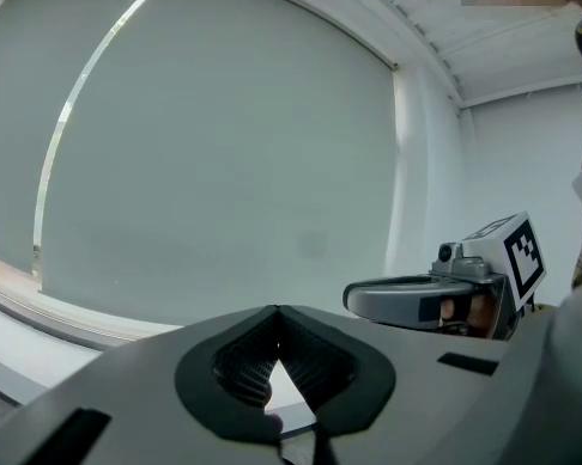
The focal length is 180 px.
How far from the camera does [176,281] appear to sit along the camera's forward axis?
566 mm

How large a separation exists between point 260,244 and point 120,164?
0.595 meters

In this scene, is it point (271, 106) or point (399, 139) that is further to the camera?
point (399, 139)

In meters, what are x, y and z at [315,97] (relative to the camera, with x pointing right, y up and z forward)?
(0.133, 0.658, 0.748)

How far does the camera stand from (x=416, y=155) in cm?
98.7

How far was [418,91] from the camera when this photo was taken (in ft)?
3.040

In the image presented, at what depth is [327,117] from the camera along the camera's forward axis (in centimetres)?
78.7

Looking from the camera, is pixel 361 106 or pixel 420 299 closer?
pixel 420 299

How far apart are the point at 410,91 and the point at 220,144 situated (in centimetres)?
139.1

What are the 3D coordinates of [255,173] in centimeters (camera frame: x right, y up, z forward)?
(-13.4, 22.6, 66.0)

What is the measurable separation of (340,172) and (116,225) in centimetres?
96.1

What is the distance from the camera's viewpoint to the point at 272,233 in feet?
2.342

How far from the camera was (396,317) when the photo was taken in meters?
0.134

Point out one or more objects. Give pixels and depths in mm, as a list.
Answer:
- drawn blind (214,153): 583 mm

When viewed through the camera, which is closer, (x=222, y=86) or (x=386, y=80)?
(x=222, y=86)

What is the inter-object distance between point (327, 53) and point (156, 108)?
97.4 centimetres

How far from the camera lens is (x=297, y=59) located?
2.247 feet

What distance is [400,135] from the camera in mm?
1061
